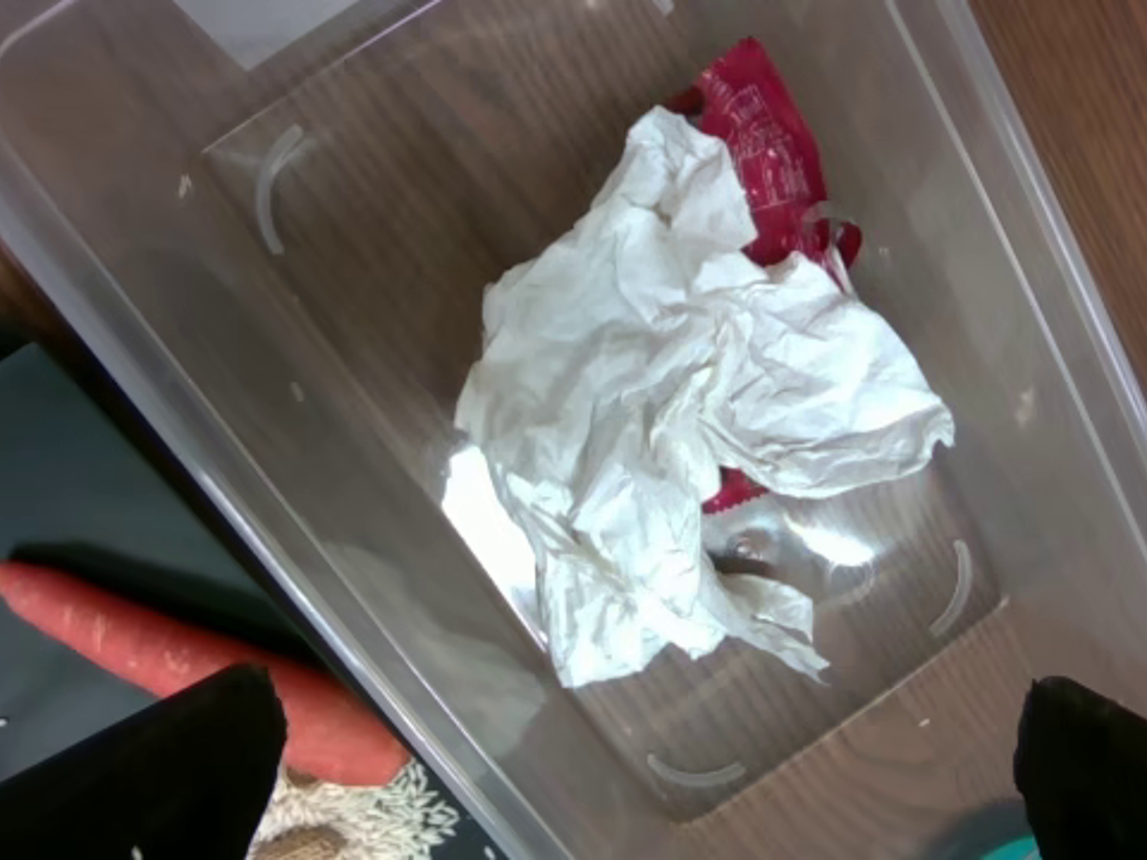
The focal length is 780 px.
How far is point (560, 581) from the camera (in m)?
0.252
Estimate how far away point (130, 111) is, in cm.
22.2
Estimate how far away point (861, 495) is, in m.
0.287
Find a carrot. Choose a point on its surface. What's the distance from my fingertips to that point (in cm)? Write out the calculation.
Where the fingertips would meet: pixel (647, 706), depth ≈ 9.5 cm
Carrot: pixel (158, 653), depth ≈ 22.8 cm
Ahead = object depth - fingertip depth = 22.8 - 9.5 = 13.3 cm
Right of the fingertips ≈ -14.6 cm
Down from the fingertips ≈ 3.2 cm
Straight-line distance = sqrt(ahead^2 + right^2 + down^2) = sqrt(13.3^2 + (-14.6)^2 + 3.2^2) = 20.0 cm
